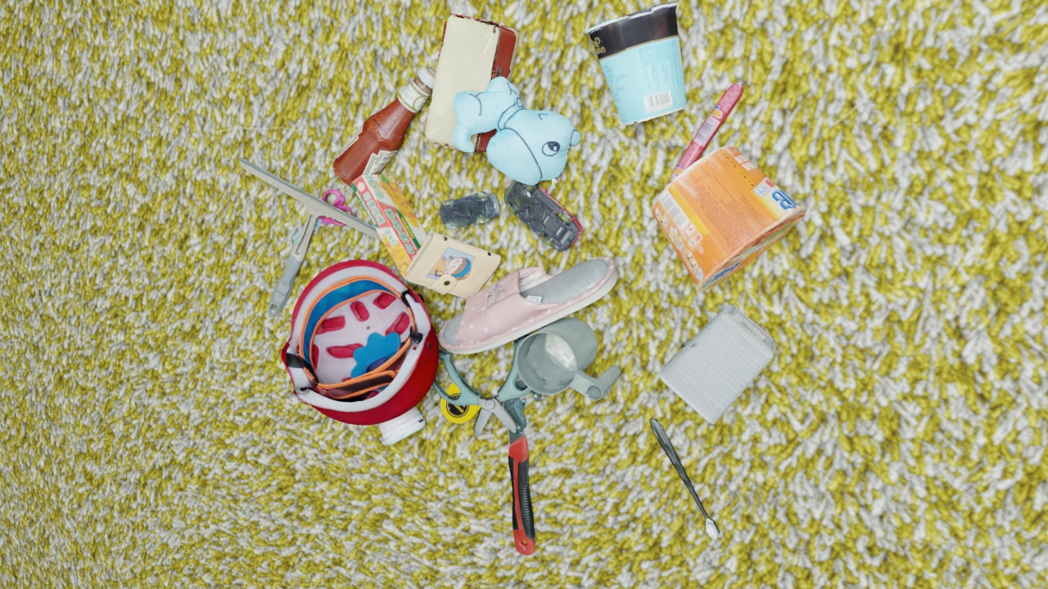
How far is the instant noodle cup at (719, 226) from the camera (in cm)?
86.5
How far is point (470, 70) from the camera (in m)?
0.951
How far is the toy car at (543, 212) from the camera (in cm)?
99.9
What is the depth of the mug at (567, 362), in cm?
99.1
